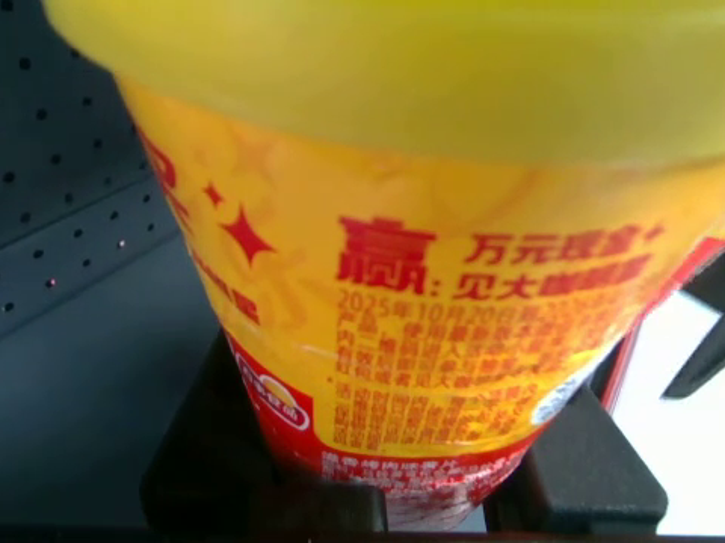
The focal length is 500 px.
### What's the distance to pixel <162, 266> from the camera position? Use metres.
0.339 metres

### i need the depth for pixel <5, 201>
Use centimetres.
24.0 centimetres

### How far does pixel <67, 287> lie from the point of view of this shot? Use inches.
11.7 inches

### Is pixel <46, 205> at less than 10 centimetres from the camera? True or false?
false

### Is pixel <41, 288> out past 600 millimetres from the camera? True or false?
false

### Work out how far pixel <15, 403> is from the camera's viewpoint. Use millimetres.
257 millimetres

